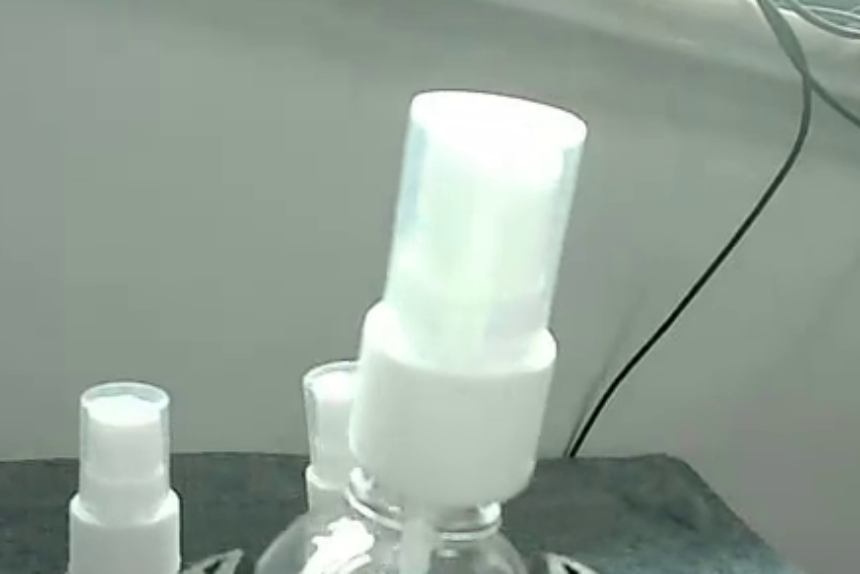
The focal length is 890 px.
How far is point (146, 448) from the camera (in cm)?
17.6
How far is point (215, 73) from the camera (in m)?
0.371
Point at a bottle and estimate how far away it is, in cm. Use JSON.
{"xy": [125, 507], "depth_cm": 17.9}
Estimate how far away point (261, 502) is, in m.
0.429
